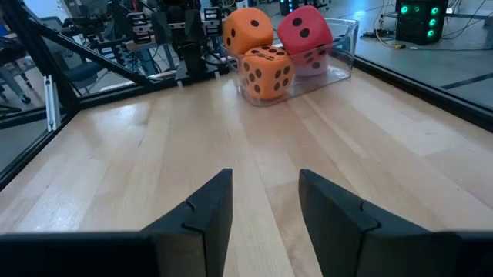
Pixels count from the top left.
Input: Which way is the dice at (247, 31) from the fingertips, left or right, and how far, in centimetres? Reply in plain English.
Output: It's 0.7 cm to the left.
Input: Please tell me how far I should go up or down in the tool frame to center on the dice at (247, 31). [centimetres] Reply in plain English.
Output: Looks like 7.9 cm up.
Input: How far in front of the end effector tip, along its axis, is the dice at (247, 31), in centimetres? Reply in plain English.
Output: Looks like 42.2 cm.
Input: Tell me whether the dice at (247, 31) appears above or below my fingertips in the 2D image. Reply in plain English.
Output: In the 2D image, the dice at (247, 31) is above the fingertips.
